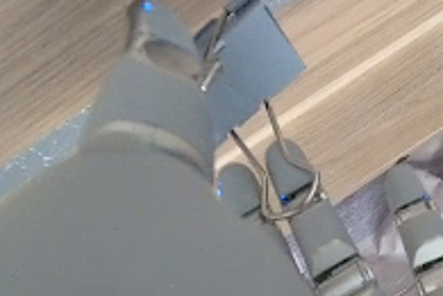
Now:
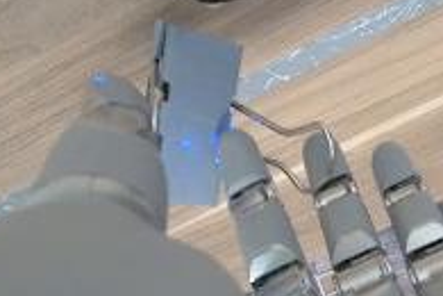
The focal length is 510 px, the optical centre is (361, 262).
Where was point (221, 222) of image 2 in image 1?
hidden
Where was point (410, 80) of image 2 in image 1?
[330, 48]
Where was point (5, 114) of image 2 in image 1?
out of view
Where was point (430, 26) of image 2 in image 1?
out of view
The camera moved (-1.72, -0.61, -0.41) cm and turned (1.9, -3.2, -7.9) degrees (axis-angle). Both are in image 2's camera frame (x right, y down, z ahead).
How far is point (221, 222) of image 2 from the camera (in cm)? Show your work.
In image 1: hidden, so can't triangulate
Depth by eye ≈ 40.5 cm
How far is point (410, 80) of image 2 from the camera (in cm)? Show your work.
In image 1: (330, 48)
Lens distortion: small, but non-square pixels can throw off triangulation
Depth by eye ≈ 34.9 cm
